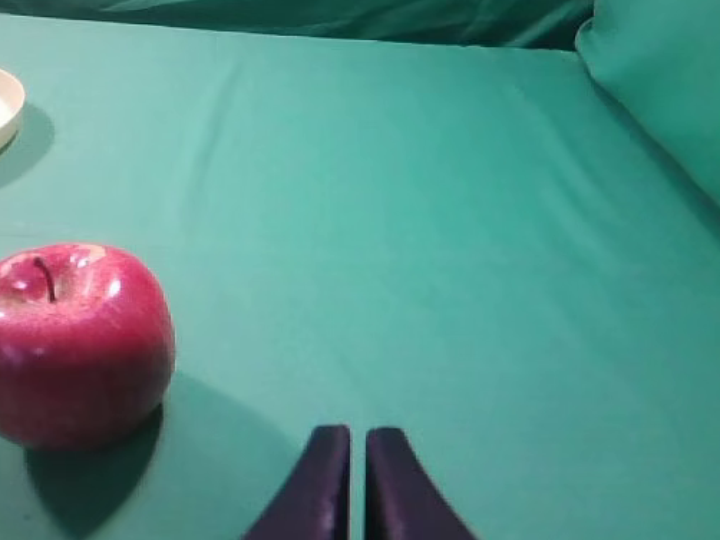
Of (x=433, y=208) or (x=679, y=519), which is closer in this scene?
(x=679, y=519)

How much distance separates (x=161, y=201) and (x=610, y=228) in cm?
27.1

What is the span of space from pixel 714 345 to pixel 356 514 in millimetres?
199

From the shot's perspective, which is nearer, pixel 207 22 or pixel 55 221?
pixel 55 221

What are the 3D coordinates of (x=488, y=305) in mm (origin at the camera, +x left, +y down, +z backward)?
(-66, 18, -364)

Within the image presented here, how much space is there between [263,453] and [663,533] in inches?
6.06

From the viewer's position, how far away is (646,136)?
528 mm

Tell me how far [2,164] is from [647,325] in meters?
0.398

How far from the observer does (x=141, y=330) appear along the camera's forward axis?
0.841 feet

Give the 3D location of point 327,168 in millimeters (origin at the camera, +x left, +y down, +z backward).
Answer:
(22, -68, -472)

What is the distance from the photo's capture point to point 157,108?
53.2cm

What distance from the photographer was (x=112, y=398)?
0.253 m

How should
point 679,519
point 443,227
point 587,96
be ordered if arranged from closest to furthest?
point 679,519 < point 443,227 < point 587,96

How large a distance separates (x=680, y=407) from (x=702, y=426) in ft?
0.038

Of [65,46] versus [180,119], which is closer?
[180,119]

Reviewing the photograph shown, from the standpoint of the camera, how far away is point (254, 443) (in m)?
0.288

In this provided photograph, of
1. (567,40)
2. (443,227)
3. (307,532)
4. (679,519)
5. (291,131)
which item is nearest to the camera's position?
(307,532)

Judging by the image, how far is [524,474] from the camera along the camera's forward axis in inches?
11.07

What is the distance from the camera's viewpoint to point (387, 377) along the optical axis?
0.321 meters

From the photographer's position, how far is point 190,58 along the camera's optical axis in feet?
2.020

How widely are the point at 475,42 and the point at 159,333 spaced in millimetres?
533

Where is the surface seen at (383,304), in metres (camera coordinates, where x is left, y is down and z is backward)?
(-0.012, 0.018, -0.362)

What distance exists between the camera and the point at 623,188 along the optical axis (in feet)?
1.526
